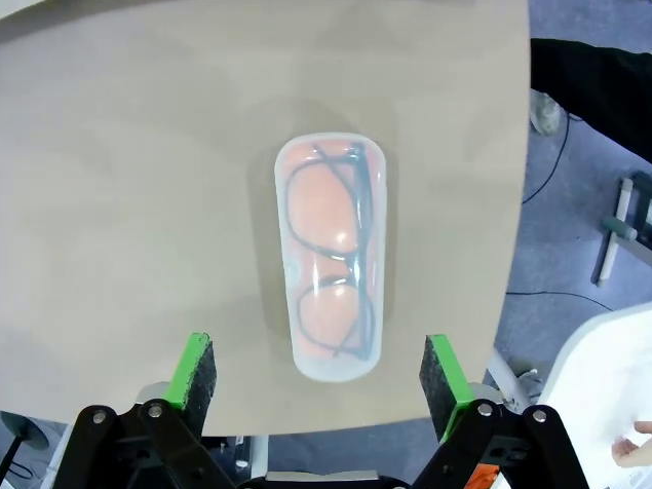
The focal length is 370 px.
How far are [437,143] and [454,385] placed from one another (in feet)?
0.518

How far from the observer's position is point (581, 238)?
1229 millimetres

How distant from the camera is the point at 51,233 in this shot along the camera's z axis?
0.707 feet

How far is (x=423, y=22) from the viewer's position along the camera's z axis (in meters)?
0.186

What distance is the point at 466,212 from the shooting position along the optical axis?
9.31 inches

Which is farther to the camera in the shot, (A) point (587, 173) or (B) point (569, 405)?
(A) point (587, 173)

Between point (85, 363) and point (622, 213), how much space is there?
167.6 centimetres

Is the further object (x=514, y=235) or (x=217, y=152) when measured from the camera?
(x=514, y=235)

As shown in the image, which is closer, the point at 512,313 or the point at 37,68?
the point at 37,68

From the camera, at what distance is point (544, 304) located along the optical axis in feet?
4.370

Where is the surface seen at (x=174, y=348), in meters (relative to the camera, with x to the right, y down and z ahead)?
(-0.117, 0.080, 0.262)

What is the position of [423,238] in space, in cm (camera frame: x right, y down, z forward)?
(6.5, -0.4, 24.2)

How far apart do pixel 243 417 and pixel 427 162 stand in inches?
10.11

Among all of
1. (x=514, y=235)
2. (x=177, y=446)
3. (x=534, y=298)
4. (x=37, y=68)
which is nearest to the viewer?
(x=177, y=446)

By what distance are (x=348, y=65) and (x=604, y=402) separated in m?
0.520

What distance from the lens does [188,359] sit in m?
0.115

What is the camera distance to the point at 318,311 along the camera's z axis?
0.843 feet

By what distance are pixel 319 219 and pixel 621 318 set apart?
34.9 centimetres

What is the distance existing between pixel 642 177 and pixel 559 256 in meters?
0.510

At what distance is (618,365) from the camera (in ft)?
1.120

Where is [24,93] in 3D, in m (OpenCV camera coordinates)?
(-0.203, -0.103, 0.174)

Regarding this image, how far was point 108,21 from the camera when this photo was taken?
6.56 inches

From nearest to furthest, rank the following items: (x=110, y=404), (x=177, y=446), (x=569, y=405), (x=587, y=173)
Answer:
(x=177, y=446)
(x=110, y=404)
(x=569, y=405)
(x=587, y=173)
